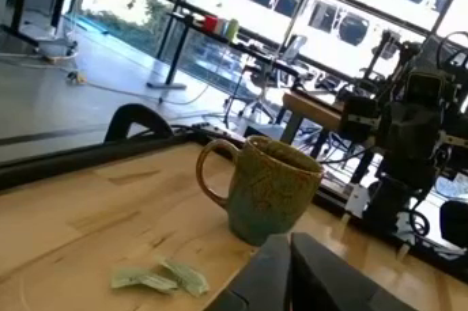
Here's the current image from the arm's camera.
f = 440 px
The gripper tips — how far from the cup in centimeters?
39.0cm.
